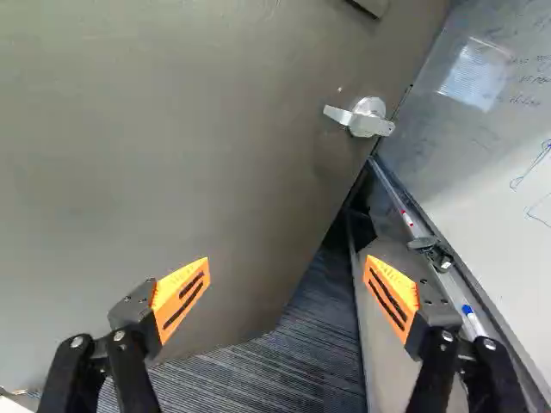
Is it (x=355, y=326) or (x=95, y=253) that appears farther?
(x=355, y=326)

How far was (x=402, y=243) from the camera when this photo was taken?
1.222m

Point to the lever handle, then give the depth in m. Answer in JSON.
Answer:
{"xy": [368, 119], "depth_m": 0.379}

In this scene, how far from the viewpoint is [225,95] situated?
1.097 ft

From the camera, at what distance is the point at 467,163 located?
76.4cm

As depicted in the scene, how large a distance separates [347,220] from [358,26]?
6.088ft

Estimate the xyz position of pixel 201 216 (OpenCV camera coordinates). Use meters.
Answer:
(-0.182, 0.004, 0.460)

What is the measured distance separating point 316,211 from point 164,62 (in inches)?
17.55

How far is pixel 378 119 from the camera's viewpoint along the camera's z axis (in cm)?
38.6

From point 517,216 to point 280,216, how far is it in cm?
63.2

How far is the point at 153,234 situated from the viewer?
449 millimetres

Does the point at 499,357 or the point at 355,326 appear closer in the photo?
the point at 499,357

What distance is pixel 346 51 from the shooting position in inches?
14.12

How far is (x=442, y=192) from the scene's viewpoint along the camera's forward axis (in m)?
0.846

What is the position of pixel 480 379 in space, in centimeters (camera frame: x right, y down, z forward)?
(9.7, 8.2, 9.6)

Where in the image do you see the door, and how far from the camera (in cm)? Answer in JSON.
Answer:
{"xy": [172, 155], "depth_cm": 36.2}

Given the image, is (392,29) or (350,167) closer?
(392,29)

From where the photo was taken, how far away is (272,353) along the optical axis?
37.69 inches

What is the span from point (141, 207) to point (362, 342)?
1.188 metres
